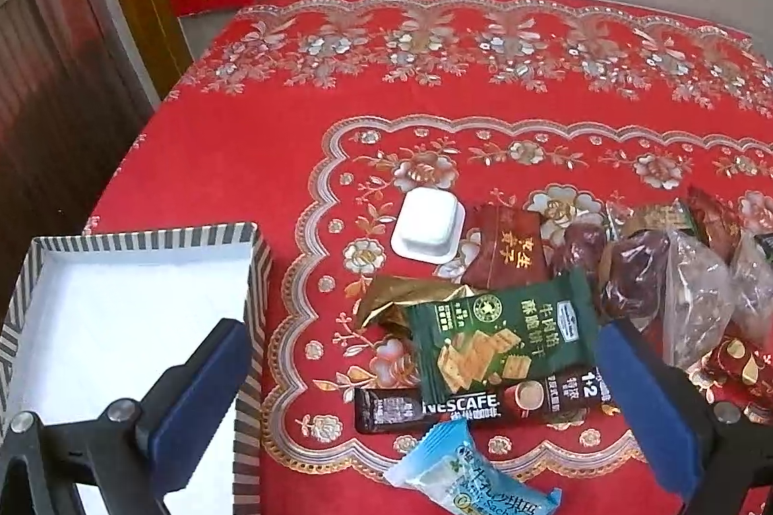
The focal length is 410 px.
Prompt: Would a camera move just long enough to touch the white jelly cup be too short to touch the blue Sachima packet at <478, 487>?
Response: no

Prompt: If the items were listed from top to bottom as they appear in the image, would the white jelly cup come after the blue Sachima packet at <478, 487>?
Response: no

